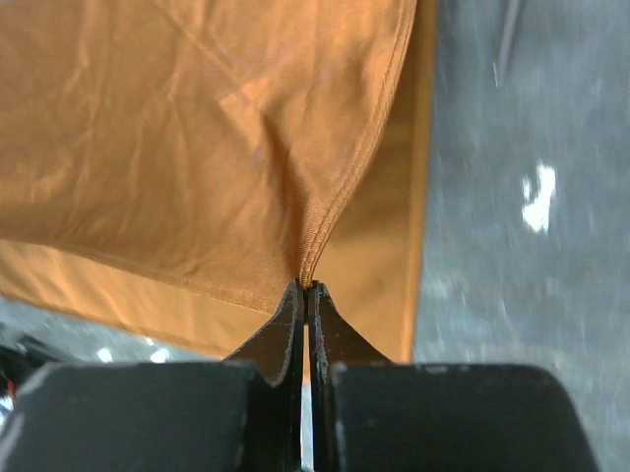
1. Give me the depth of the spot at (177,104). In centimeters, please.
25.0 cm
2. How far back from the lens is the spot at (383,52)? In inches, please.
7.4 in
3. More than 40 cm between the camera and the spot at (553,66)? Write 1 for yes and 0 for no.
0
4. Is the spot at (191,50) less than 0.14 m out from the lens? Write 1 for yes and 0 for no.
0
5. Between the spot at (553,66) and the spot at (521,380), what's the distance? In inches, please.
7.3 in
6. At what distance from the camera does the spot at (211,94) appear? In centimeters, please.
23.8 cm
